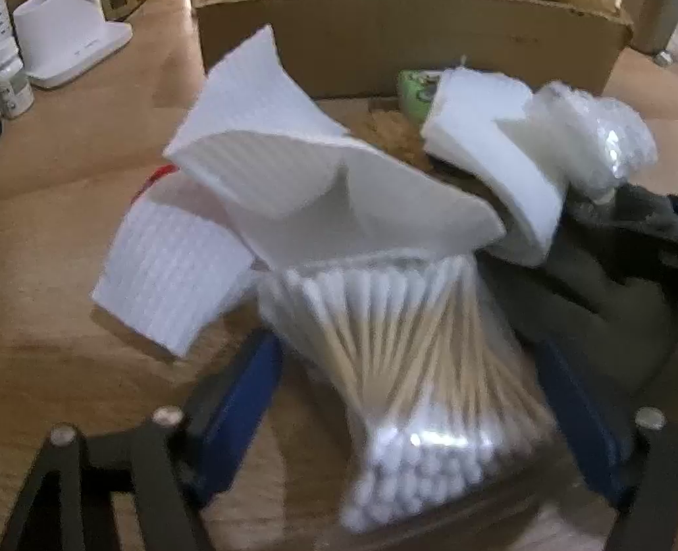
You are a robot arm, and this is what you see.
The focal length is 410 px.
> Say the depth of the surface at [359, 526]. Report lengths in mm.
86
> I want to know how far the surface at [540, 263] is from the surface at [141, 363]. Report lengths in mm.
151
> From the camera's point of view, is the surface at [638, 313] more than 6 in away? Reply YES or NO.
NO
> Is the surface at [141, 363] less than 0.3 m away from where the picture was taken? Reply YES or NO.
YES
